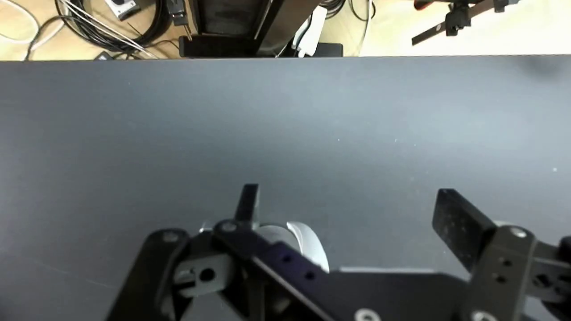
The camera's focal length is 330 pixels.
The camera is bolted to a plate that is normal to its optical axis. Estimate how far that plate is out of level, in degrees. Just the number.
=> 13
